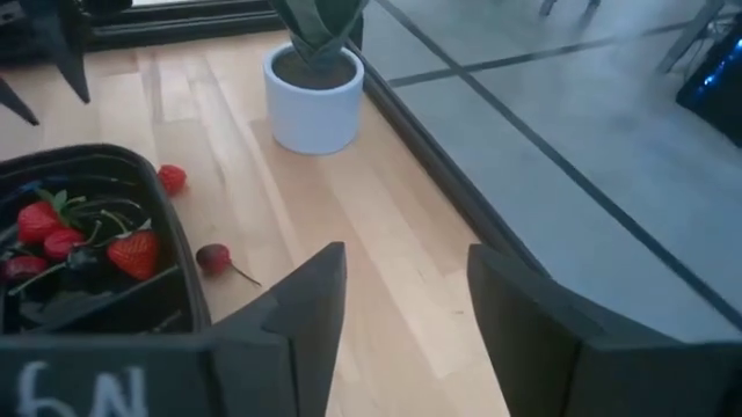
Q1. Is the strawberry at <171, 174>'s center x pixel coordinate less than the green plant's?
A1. yes

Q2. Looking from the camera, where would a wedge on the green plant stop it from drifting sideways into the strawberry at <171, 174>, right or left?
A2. left

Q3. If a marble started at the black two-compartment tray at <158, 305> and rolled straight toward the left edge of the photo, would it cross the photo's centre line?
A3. no

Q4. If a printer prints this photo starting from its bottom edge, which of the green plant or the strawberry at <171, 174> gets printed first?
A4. the strawberry

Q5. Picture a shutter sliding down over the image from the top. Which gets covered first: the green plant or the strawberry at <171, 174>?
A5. the green plant

